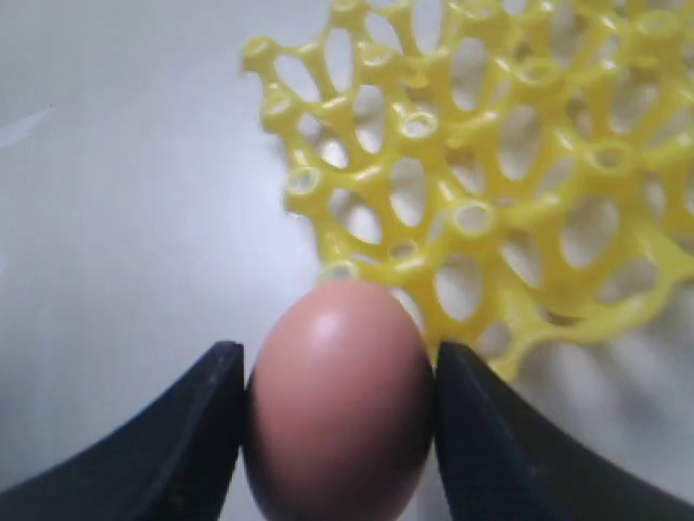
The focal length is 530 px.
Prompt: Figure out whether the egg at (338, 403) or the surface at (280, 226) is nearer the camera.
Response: The egg at (338, 403)

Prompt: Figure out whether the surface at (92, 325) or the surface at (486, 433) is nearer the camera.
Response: The surface at (486, 433)

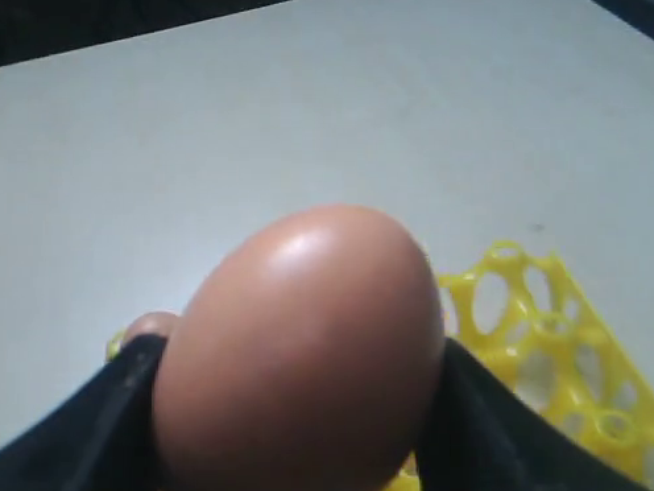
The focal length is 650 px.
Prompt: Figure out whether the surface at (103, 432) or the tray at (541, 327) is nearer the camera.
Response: The surface at (103, 432)

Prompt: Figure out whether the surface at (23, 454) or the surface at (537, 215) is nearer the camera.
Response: The surface at (23, 454)

